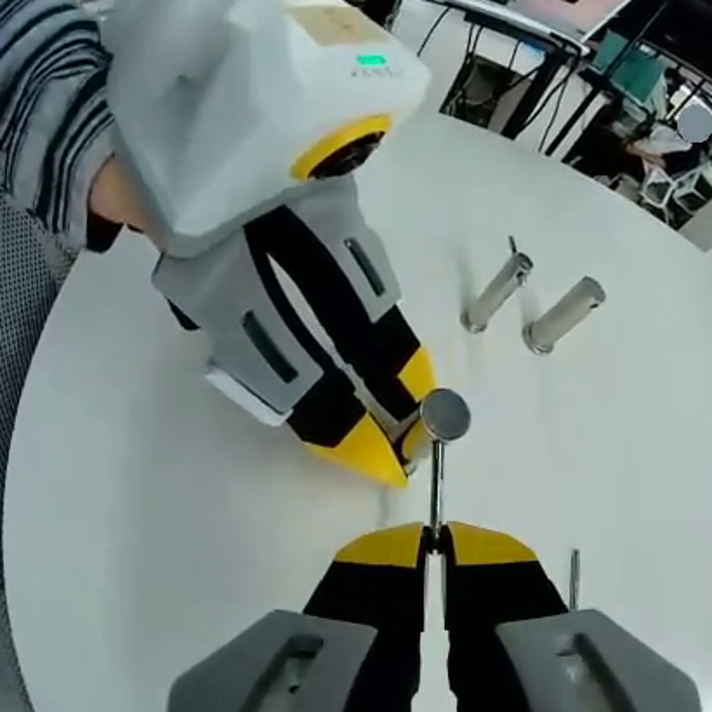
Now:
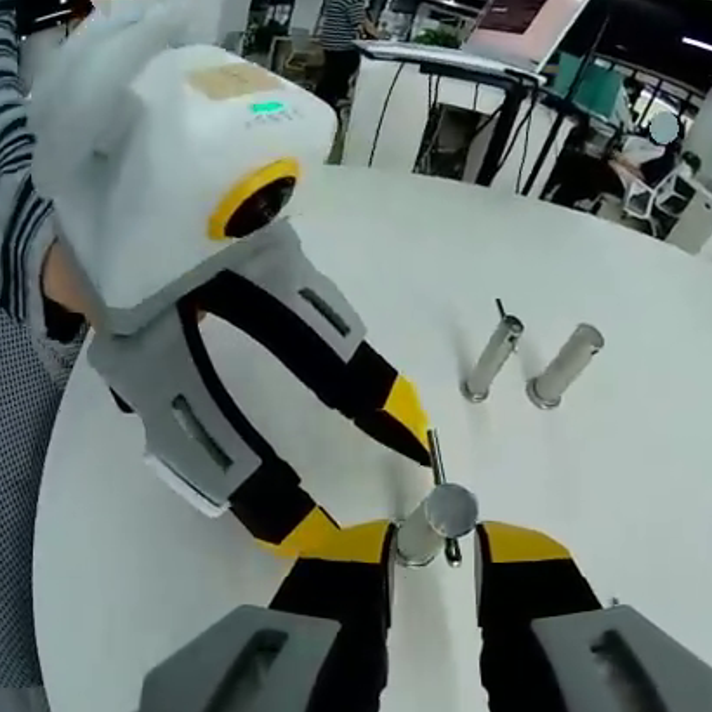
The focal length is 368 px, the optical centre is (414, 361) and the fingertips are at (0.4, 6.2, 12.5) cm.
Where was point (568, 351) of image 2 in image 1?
[568, 301]
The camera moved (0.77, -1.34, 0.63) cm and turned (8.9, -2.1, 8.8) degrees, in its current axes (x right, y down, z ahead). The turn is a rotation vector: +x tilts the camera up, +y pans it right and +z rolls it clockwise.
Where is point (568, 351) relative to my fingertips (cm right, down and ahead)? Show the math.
In image 1: (568, 301)
Lens distortion: too large to triangulate
Depth by eye ≈ 20.7 cm
Right of the camera ≈ 9.3 cm
Down from the camera ≈ -0.6 cm
From the fingertips = (right, down, depth) - fingertips = (9.3, -0.6, 20.7) - (0.4, 6.2, 12.5) = (8.9, -6.8, 8.2) cm
Would closing now pinch that exact spot? no
